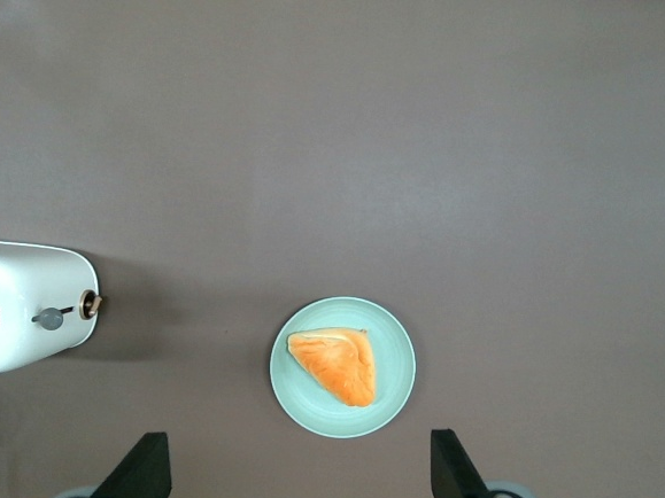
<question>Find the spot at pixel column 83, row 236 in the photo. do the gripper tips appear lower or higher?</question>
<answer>lower</answer>
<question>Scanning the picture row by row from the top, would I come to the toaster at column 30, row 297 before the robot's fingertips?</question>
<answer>yes</answer>
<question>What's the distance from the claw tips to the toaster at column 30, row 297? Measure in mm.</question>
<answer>437mm</answer>
